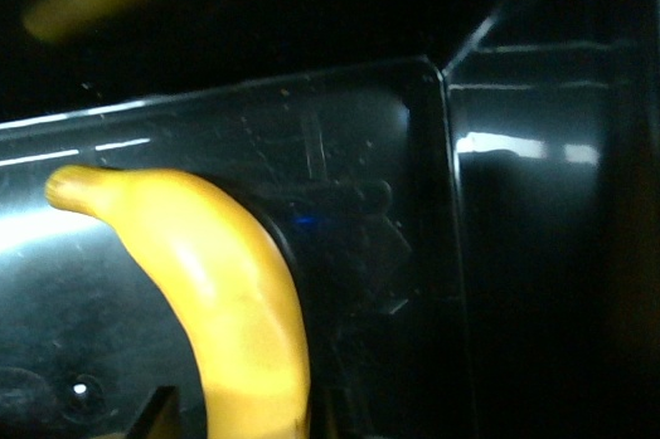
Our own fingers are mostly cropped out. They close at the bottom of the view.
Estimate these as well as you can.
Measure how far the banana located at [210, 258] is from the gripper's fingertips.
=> About 2.5 inches.
